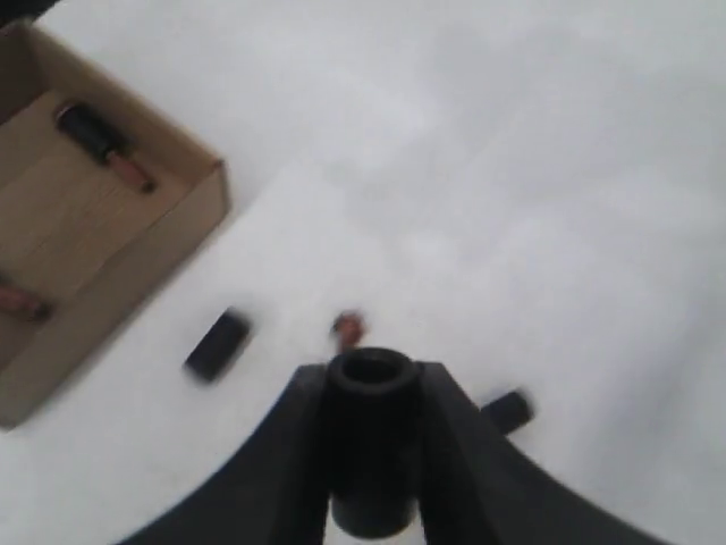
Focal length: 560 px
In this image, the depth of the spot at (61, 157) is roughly 13.5 in.
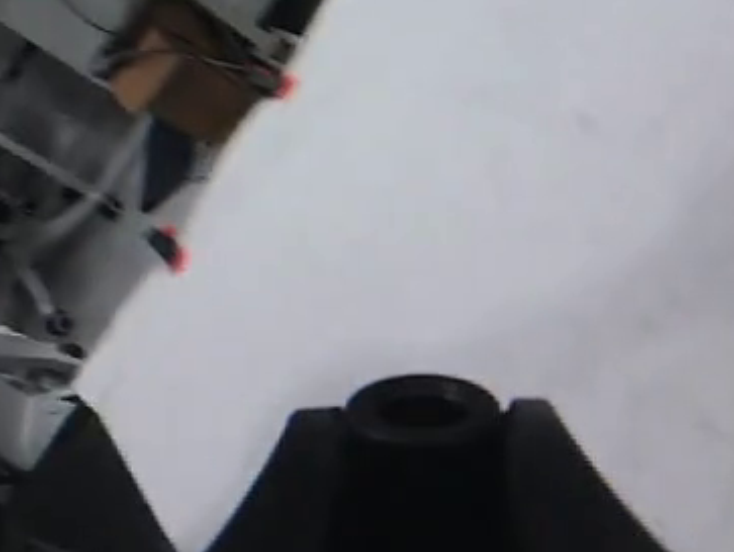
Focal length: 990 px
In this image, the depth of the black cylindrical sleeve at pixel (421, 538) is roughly 4.0 in.
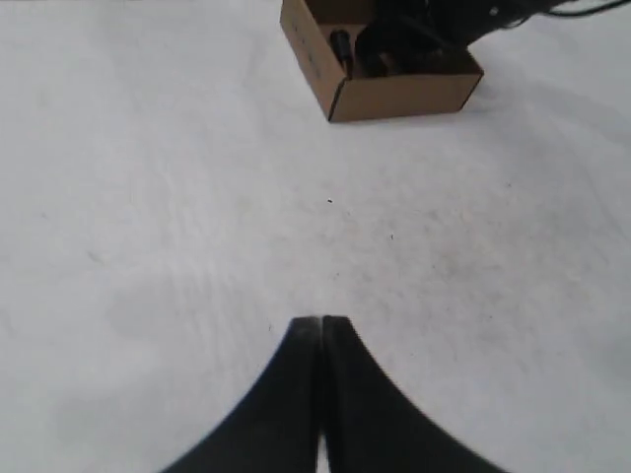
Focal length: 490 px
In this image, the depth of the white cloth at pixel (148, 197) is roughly 13.6 in.
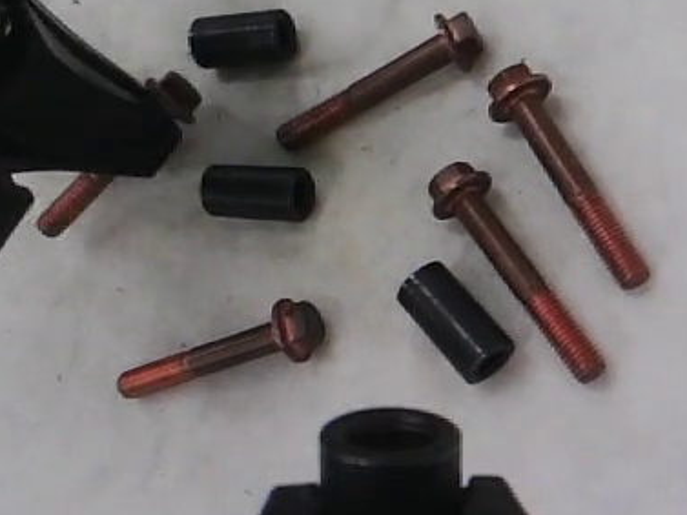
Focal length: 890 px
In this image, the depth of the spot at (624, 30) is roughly 10.8 in.
